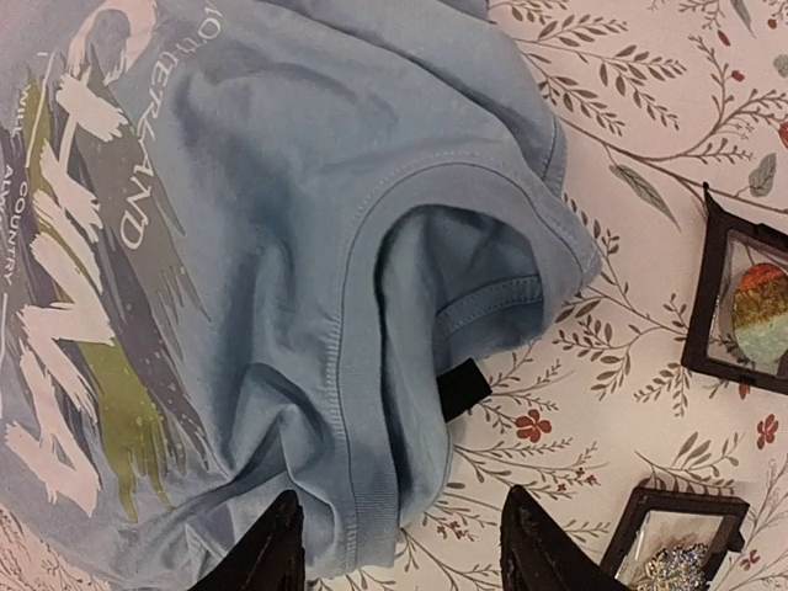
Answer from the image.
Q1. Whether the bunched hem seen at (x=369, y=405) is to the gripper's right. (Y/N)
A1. N

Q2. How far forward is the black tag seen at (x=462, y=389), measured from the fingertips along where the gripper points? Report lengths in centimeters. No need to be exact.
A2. approx. 7 centimeters

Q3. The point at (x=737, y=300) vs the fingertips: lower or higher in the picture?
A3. higher

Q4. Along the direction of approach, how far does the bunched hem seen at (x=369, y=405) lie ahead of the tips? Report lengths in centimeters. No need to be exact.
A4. approx. 6 centimeters

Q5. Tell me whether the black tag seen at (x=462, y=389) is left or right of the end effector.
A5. right

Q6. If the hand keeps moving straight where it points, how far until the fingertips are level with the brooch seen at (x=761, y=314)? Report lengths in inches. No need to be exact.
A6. approx. 2 inches

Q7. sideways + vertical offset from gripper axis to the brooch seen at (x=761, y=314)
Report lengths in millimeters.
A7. 153 millimeters right / 23 millimeters up

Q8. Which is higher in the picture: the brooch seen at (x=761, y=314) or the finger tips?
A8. the brooch seen at (x=761, y=314)

